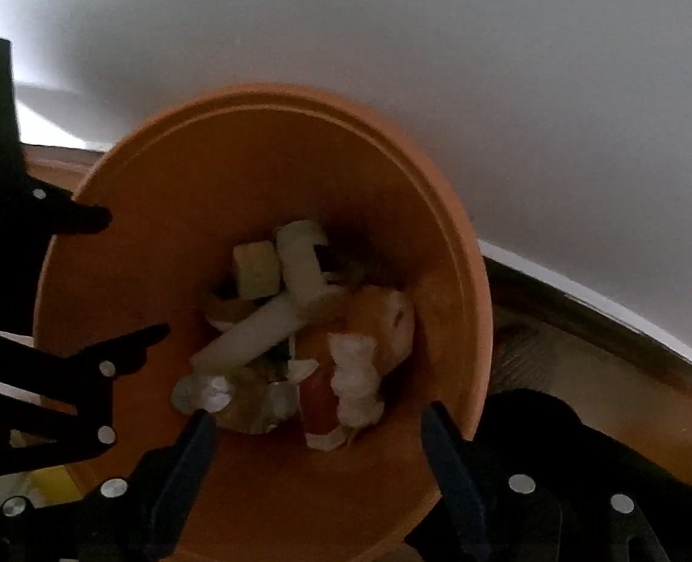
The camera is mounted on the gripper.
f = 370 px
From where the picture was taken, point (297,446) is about 29.1 centimeters away.
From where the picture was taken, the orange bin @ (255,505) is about 20.5 centimeters away.
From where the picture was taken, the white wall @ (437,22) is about 10.8 centimeters away.
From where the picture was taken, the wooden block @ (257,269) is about 29.5 centimeters away.
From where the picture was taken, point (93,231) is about 17.1 centimeters away.
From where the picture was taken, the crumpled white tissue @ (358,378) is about 27.7 centimeters away.
